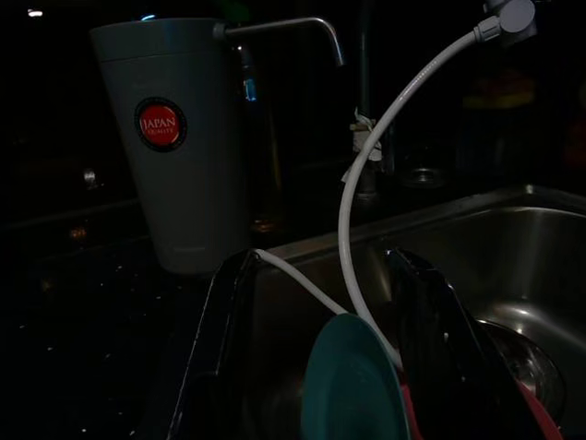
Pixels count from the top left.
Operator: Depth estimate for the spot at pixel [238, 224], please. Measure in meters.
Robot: 0.402 meters.
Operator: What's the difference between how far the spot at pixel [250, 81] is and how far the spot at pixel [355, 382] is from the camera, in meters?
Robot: 0.058 meters.
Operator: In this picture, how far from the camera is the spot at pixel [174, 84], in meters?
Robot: 0.312 meters.
